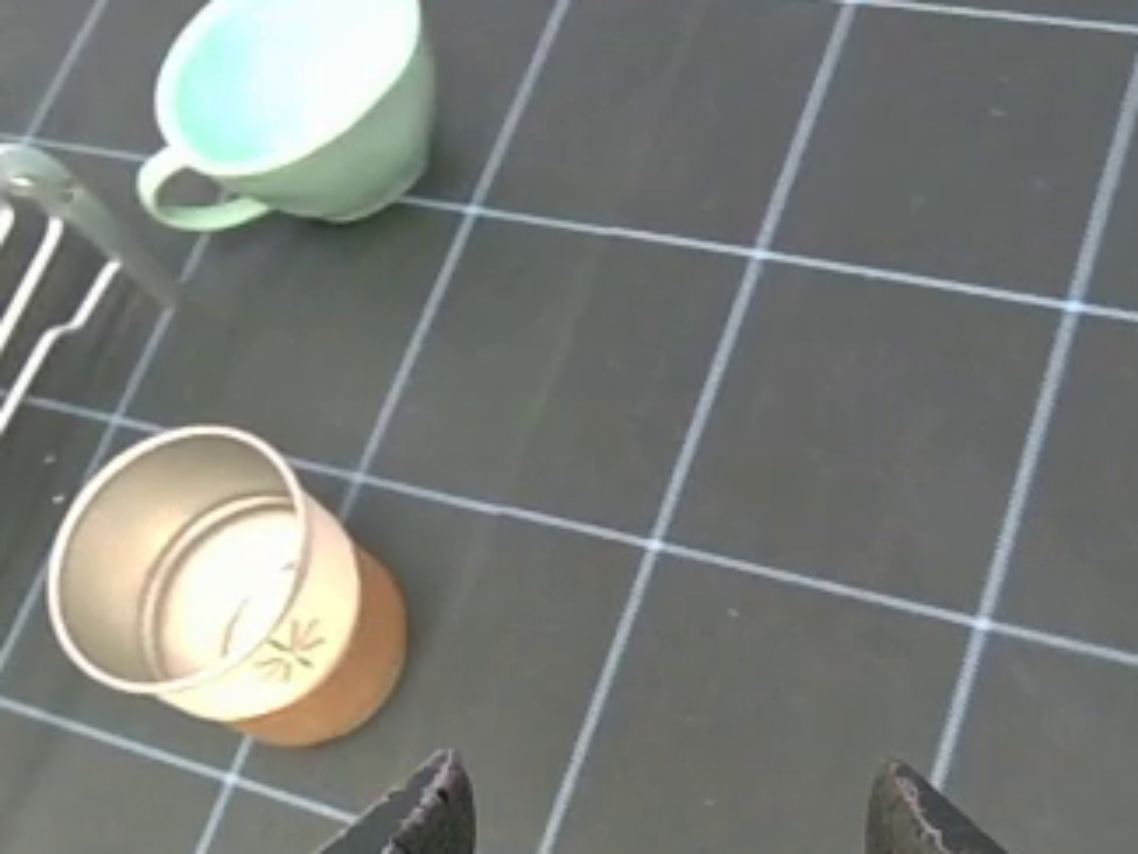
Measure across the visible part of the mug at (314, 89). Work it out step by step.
Real size: about 9.5 cm
Endpoints: (155, 89), (432, 89)
Size in the image = 432 - 155 = 277 px
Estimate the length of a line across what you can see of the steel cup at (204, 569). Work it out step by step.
Real size: about 10.2 cm
Endpoints: (64, 519), (404, 641)
Size in the image = sqrt((404 - 64)^2 + (641 - 519)^2) = 361 px
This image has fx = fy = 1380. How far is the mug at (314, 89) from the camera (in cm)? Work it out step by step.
Depth = focal length * real size / size in the image = 1380 * 9.5 / 277 = 47.3 cm
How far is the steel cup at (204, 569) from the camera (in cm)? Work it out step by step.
Depth = focal length * real size / size in the image = 1380 * 10.2 / 361 = 39.0 cm
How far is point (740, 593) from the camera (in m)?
0.420
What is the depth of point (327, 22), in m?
0.481
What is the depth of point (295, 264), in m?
0.503
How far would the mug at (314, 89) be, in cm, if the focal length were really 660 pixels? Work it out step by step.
Depth = focal length * real size / size in the image = 660 * 9.5 / 277 = 22.6 cm
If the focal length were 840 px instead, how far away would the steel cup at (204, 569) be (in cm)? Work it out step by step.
Depth = focal length * real size / size in the image = 840 * 10.2 / 361 = 23.7 cm
